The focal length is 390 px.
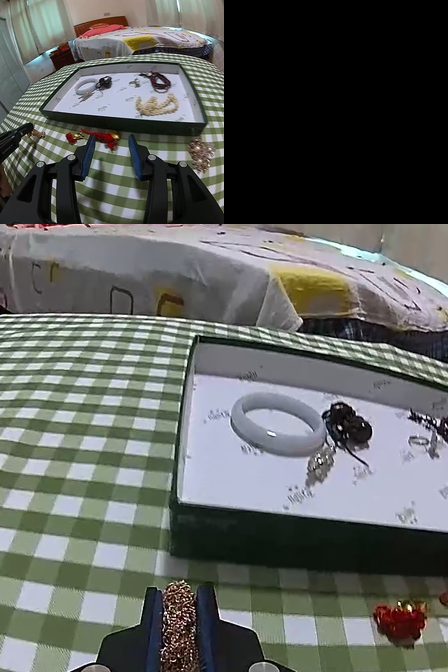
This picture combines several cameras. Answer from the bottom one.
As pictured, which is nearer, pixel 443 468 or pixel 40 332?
pixel 443 468

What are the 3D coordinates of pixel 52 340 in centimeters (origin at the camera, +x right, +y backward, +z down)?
(-17.8, -37.6, -12.0)

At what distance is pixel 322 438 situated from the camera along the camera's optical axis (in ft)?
0.867

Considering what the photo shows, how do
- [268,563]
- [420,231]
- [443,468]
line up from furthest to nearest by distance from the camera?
[420,231], [443,468], [268,563]

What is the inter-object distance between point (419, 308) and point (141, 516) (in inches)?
47.60

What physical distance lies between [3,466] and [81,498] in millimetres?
59

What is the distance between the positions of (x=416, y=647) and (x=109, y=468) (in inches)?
7.54

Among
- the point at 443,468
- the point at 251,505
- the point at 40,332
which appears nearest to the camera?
the point at 251,505

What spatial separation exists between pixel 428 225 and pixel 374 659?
190.2cm

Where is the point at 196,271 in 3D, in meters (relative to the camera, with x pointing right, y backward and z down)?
(-0.043, -0.656, -0.324)

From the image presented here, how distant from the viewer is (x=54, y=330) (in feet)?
1.305

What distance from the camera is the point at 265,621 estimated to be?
0.499ft

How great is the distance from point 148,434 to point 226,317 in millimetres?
442

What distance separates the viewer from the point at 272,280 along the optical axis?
56.0 centimetres

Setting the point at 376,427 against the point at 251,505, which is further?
the point at 376,427

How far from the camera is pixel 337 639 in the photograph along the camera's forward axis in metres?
0.149

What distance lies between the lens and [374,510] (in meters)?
0.222

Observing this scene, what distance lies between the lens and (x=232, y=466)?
0.234 metres

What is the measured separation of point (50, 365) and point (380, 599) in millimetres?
320

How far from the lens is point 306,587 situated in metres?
0.170

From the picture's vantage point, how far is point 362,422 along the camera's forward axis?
279 mm

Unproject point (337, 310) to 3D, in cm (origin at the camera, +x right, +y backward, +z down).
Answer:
(21.7, -68.4, -26.5)

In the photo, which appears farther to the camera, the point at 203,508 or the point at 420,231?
the point at 420,231
